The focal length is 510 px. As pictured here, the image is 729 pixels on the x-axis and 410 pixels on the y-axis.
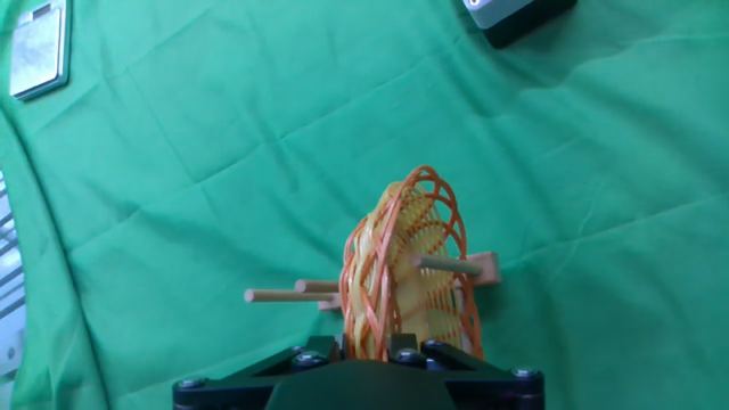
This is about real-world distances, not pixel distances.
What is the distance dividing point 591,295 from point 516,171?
0.334 ft

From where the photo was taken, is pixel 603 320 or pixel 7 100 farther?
pixel 7 100

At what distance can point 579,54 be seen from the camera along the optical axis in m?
0.38

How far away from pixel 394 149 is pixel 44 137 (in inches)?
19.42

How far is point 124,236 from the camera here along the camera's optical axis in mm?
570

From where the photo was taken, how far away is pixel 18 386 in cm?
56.6

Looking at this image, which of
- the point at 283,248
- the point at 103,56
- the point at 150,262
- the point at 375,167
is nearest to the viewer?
the point at 375,167

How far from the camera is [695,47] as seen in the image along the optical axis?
0.34 metres

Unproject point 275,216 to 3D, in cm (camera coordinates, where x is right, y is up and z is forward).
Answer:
(-8.8, -1.6, 48.5)

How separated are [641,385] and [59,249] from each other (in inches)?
23.80

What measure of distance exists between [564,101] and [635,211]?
0.09 meters

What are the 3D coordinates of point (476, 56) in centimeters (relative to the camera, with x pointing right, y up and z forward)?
(8.7, 11.6, 41.4)

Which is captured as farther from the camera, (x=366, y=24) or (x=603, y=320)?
(x=366, y=24)

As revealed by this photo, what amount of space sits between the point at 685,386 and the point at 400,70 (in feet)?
1.02

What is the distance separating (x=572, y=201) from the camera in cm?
36.6

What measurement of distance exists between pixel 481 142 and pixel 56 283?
506mm

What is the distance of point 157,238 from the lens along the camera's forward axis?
21.56 inches

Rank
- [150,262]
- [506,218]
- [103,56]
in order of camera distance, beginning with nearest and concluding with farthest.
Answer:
[506,218], [150,262], [103,56]

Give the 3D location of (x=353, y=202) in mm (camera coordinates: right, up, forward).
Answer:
(-12, -2, 448)

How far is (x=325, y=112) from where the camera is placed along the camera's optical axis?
0.47m

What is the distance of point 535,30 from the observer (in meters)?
0.40

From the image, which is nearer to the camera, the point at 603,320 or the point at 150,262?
the point at 603,320

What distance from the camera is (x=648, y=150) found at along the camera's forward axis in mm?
348
